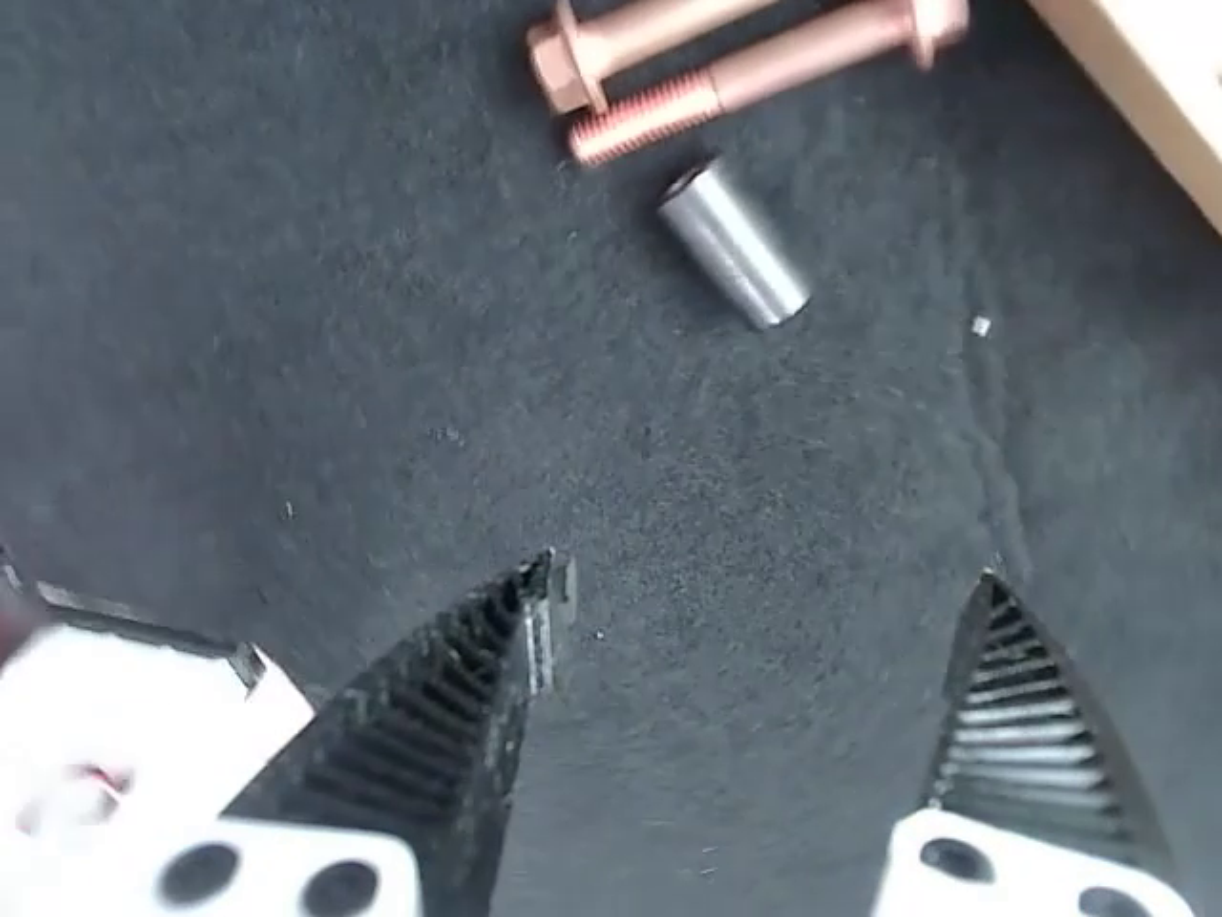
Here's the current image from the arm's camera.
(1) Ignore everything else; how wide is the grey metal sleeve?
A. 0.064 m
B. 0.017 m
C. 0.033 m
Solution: B. 0.017 m
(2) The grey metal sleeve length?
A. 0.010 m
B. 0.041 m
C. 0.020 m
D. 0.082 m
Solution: B. 0.041 m
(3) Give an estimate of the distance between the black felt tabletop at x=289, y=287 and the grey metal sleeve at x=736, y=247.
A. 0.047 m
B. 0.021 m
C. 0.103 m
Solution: C. 0.103 m
